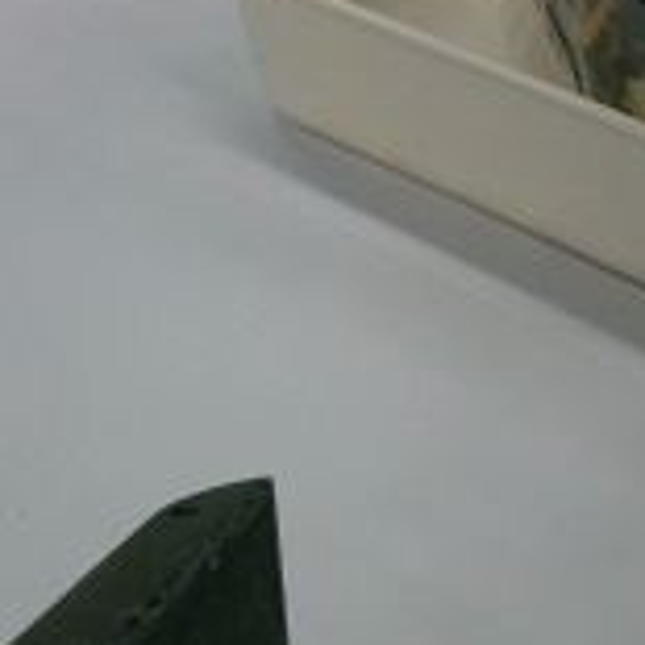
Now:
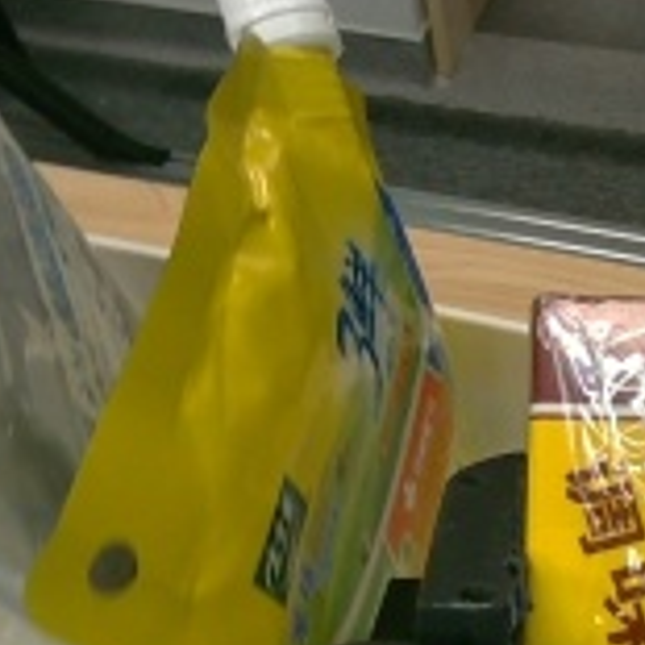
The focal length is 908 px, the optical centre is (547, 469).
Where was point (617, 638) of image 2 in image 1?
out of view
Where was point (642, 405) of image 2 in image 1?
out of view
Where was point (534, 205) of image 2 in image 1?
out of view
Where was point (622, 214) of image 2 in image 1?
out of view
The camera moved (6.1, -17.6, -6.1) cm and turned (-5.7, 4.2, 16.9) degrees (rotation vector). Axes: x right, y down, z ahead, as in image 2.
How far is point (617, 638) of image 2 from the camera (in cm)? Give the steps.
In image 1: out of view, so can't triangulate
Depth by eye ≈ 8.6 cm
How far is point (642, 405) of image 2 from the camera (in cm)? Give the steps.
In image 1: out of view, so can't triangulate
Depth by eye ≈ 9.2 cm
